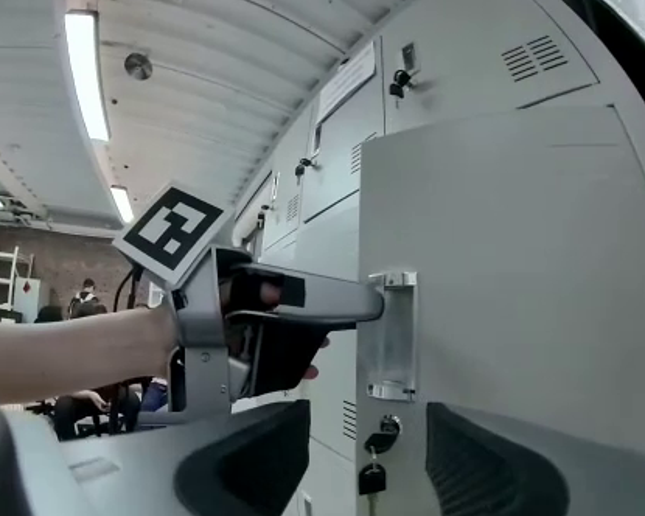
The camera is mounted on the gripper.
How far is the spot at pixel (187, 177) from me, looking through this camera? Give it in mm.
I'd estimate 2952 mm.
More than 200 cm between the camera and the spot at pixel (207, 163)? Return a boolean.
true
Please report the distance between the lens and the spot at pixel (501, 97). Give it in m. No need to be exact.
Maybe 0.19 m.
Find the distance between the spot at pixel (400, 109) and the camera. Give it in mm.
The camera is 337 mm from the spot at pixel (400, 109).
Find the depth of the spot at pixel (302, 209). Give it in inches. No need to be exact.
It's about 23 in away.
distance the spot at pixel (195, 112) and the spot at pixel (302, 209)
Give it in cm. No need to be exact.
215 cm
